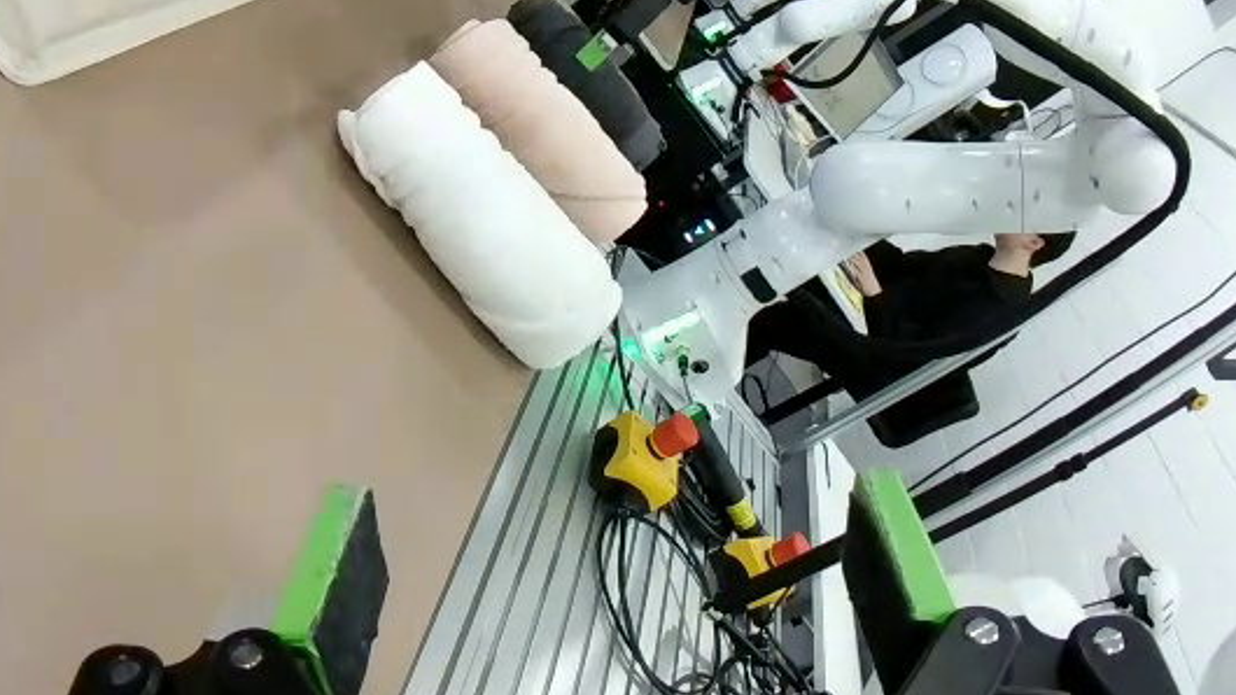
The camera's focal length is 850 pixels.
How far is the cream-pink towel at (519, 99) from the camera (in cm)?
68.5
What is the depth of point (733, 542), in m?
0.91
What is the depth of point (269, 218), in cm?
42.7
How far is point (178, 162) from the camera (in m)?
0.39
